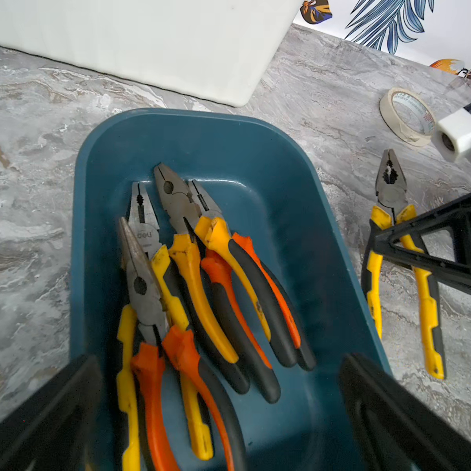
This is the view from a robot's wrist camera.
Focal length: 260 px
the box @ x=257, y=163 alignment move from the gripper's centerline - 32 mm to the right, then 28 mm up.
the case @ x=134, y=40 sideways distance from gripper - 73 mm to the left.
jaw tips to the box @ x=257, y=163 forward along the tool axis - 164 mm.
